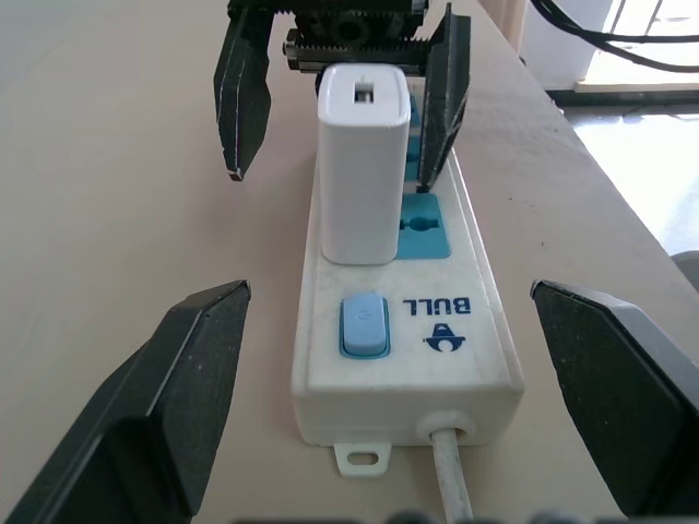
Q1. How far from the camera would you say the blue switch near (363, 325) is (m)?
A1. approximately 0.11 metres

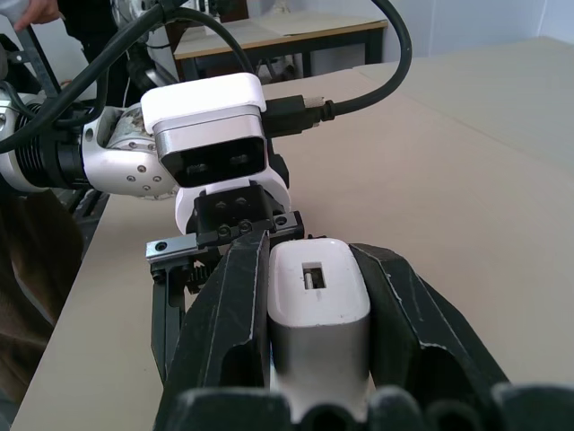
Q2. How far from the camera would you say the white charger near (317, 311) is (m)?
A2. approximately 0.07 metres

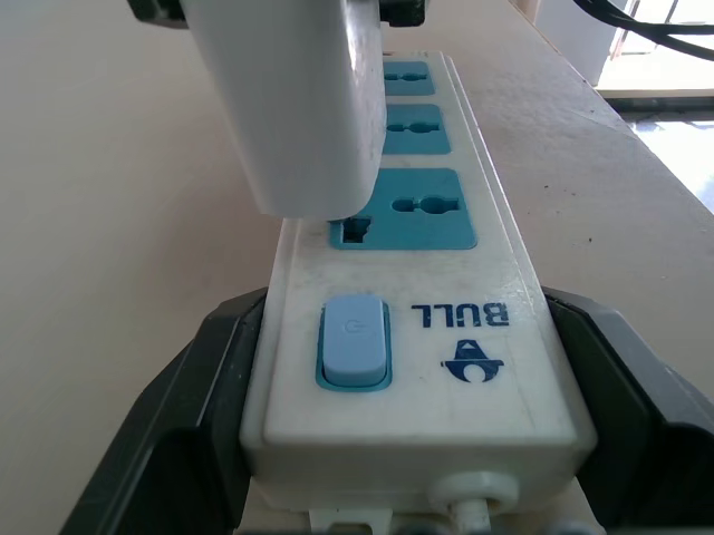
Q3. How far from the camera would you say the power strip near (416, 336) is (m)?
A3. approximately 0.08 metres

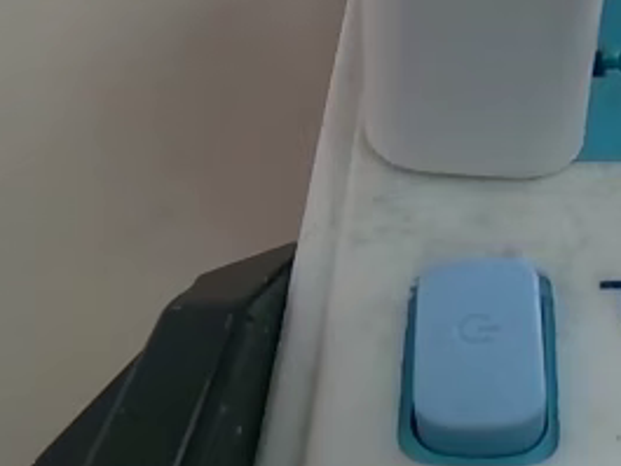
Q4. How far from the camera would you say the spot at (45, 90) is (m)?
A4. approximately 0.17 metres

